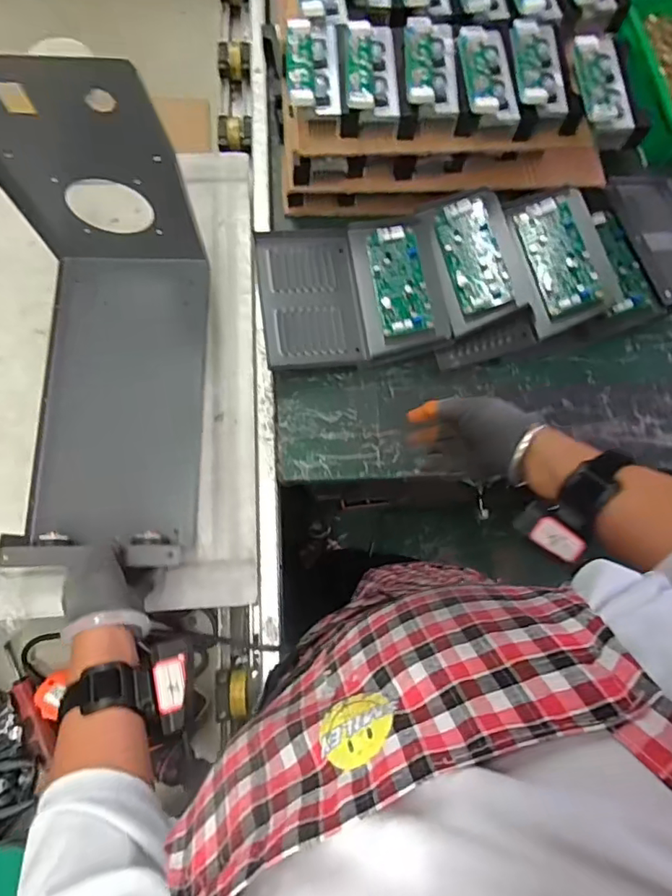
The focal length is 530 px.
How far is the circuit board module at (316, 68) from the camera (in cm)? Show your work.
Opposite edges: (310, 21), (316, 116)
Physical span ≈ 10.3 cm
Apparent span = sqrt((316 - 310)^2 + (116 - 21)^2) = 95 px
Depth = focal length * physical span / apparent span = 530 * 10.3 / 95 = 57.5 cm
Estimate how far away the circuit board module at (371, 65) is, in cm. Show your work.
Opposite edges: (367, 21), (371, 121)
Physical span ≈ 10.9 cm
Apparent span = sqrt((371 - 367)^2 + (121 - 21)^2) = 100 px
Depth = focal length * physical span / apparent span = 530 * 10.9 / 100 = 57.8 cm
